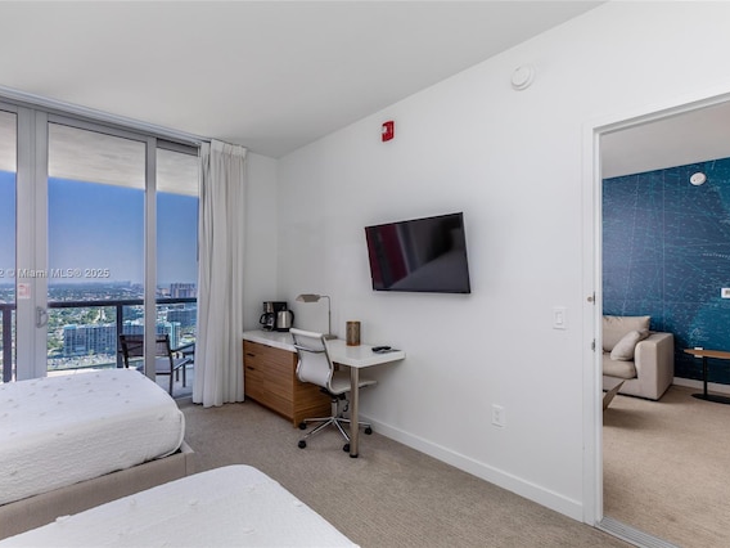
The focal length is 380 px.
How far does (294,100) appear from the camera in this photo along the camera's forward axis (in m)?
3.22

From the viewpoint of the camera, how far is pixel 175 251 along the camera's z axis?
4.10m

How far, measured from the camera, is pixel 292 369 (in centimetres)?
349

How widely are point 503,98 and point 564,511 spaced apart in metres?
2.56

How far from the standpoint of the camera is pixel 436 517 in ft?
7.14

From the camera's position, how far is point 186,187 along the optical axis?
166 inches

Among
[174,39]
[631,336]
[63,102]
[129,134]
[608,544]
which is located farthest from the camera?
[631,336]

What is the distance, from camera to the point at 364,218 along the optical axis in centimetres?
359

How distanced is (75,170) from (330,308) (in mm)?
2725

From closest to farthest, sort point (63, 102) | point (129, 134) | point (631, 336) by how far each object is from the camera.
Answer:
1. point (63, 102)
2. point (129, 134)
3. point (631, 336)

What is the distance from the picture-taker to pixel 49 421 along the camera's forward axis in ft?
6.30

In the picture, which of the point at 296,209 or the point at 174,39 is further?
the point at 296,209

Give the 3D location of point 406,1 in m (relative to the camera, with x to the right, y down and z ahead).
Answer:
(0.22, -1.47, 2.09)

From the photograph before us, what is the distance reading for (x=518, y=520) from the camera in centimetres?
217

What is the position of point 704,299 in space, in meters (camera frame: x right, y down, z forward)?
(4.09, 0.30, 4.73)

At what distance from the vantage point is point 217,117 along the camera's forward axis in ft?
11.6

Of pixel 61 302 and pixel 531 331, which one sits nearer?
pixel 531 331

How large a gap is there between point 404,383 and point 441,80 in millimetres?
2415

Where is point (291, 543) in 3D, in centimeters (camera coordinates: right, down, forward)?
(-21, 75, 107)

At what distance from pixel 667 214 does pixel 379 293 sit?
161 inches

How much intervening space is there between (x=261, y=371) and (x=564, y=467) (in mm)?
2820

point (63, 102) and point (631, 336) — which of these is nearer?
point (63, 102)

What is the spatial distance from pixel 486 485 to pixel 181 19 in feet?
11.2
